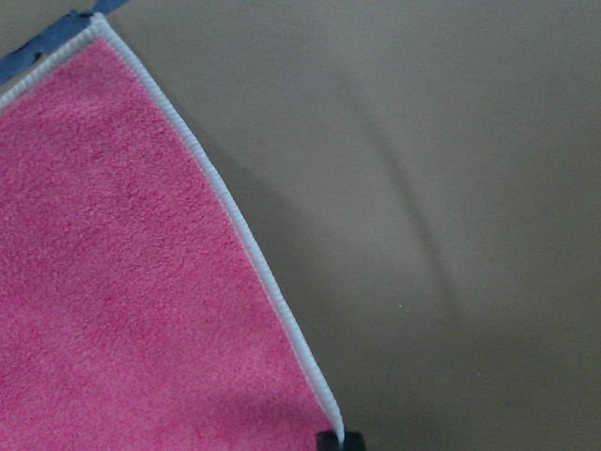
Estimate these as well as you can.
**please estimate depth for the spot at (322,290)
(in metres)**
~0.222 metres

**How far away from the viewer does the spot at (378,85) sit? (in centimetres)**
~20.7 centimetres

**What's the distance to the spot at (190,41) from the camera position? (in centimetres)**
~20.6 centimetres

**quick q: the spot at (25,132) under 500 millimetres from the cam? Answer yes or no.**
yes

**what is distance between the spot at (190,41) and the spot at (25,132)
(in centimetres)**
~9.1 centimetres

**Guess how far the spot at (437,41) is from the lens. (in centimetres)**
~20.4 centimetres

